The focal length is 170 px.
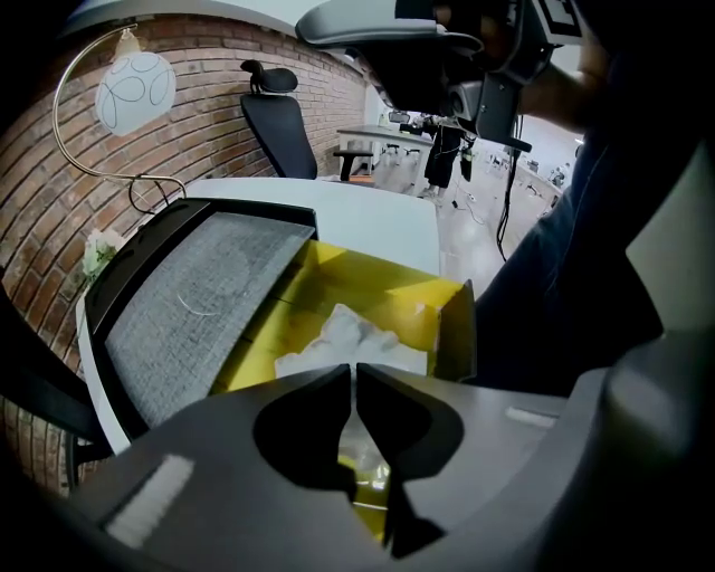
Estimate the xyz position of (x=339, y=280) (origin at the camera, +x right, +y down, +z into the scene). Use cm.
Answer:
(-1.7, -0.4, 18.0)

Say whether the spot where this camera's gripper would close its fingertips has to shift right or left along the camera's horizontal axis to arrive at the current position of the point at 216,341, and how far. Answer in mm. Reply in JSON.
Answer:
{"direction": "left", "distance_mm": 92}

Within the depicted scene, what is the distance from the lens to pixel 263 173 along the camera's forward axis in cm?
77.2

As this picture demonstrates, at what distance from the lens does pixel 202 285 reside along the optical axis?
0.10 m

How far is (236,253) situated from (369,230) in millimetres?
180

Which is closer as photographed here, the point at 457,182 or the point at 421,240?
the point at 421,240

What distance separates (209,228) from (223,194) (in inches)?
11.99

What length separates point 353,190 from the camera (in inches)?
12.77

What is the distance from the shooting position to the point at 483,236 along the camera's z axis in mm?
1694

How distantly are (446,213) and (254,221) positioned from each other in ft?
7.60

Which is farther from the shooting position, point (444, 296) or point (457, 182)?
point (457, 182)

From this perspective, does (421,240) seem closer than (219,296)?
No

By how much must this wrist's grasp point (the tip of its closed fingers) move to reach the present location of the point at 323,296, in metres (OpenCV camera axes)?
(-0.040, -0.041, 0.059)

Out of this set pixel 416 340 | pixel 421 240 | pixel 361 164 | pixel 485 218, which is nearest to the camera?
pixel 416 340

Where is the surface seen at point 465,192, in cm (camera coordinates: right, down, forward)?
(190.8, -159.5, 241.1)

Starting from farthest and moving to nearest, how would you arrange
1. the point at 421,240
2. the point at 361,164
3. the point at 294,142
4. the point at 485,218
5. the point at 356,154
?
the point at 361,164
the point at 485,218
the point at 356,154
the point at 294,142
the point at 421,240

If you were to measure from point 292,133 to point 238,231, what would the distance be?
2.842 feet

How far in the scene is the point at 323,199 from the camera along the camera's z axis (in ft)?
0.98

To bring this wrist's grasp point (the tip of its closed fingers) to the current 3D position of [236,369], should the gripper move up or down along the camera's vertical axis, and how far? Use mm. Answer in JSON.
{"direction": "down", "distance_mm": 21}

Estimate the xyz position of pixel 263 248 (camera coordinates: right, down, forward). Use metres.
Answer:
(-0.076, -0.030, 0.129)

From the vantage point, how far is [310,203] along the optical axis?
290mm

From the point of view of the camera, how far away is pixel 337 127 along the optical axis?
1350 millimetres

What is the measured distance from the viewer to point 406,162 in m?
2.96

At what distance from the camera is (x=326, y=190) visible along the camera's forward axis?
1.059ft

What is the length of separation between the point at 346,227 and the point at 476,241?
6.451 feet

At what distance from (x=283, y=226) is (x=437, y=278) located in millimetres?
148

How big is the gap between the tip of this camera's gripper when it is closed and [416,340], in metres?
0.06
